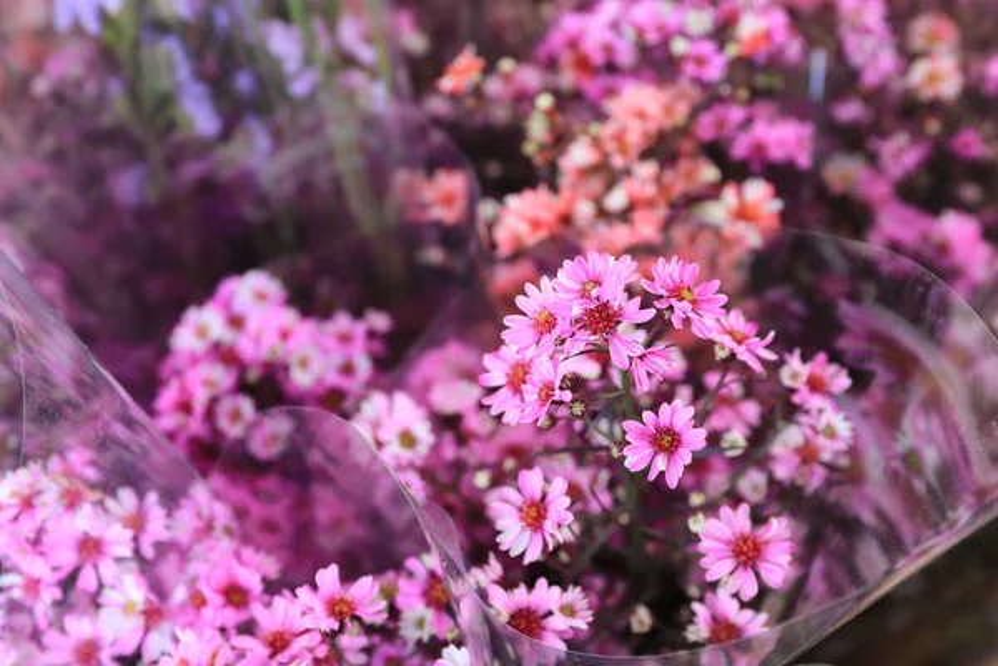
To fit around the daisy-like flower located at column 529, row 515, the fingers should spread 2.4 cm.
For the bunch of flowers located at column 258, row 365, the width is 9.1 cm.
The physical width of the pink flower located at column 746, row 551 comes out to 2.5 cm.
The real-world distance between the bunch of flowers located at column 258, row 365 and the pink flower located at column 746, row 551 is approximately 21.9 cm.
The distance from the camera to the daisy-like flower located at column 529, row 515 is 43.3 cm.
